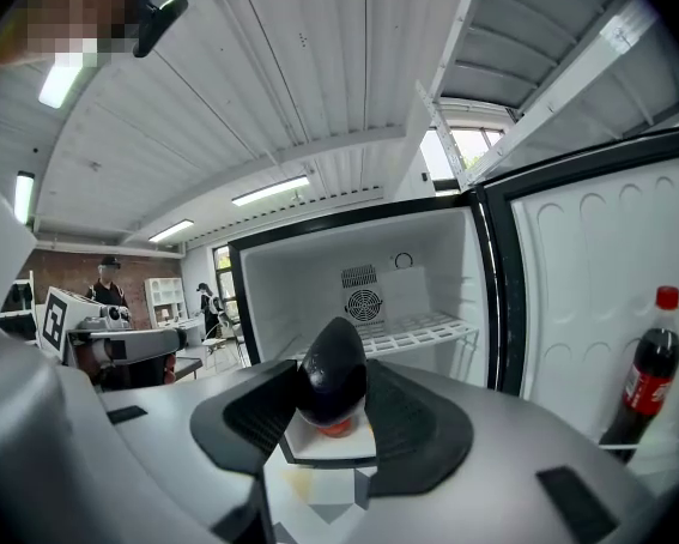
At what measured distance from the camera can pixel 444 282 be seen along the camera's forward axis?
0.352 meters

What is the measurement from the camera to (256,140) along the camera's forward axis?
68.35 inches

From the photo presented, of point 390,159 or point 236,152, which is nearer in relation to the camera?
point 236,152

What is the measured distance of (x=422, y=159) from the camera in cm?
372.6

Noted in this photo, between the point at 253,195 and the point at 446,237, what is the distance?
104.42 inches

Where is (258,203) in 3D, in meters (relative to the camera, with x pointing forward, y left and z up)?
(3.241, 1.595, 1.361)

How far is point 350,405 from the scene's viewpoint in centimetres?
9.2

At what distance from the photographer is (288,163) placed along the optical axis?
2.081 meters

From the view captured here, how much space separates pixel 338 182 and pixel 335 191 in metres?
0.337

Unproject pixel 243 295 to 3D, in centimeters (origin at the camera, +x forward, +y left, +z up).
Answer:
(26.8, 15.3, -3.8)

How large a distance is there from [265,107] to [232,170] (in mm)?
1101

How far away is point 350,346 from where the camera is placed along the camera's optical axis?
0.106 m

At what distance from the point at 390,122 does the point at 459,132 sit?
10.499ft

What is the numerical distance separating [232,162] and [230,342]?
3087 mm

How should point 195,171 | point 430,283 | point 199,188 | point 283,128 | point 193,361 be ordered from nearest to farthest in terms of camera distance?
point 430,283, point 193,361, point 283,128, point 195,171, point 199,188

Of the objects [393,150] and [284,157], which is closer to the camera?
[284,157]

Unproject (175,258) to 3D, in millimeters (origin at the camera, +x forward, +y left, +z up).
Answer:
(3684, 4243, 355)

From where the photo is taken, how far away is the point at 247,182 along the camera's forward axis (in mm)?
2465

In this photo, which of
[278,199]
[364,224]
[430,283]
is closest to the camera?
[364,224]

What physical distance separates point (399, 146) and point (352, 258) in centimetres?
263.3

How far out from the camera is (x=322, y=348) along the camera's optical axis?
0.105 m

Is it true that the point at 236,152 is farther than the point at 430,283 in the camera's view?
Yes

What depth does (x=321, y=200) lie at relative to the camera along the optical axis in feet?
12.541
